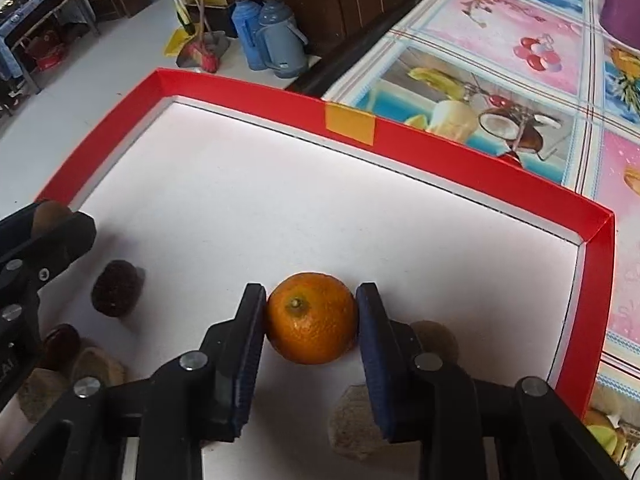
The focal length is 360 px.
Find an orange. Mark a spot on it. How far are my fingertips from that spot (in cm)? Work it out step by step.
Where the fingertips would meet: at (311, 304), depth ≈ 12.9 cm
Orange: at (311, 325), depth ≈ 10.3 cm
Forward = object depth − fingertip depth = 10.3 − 12.9 = -2.6 cm
Right of the fingertips ≈ 0.0 cm
Down from the fingertips ≈ -0.1 cm
Straight-line distance = √(forward² + right² + down²) = √((-2.6)² + 0.0² + (-0.1)²) = 2.6 cm
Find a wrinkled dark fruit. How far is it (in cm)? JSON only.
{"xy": [116, 287], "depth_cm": 13.6}
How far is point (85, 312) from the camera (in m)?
0.146
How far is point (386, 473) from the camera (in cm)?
9.7
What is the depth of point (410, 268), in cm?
13.8
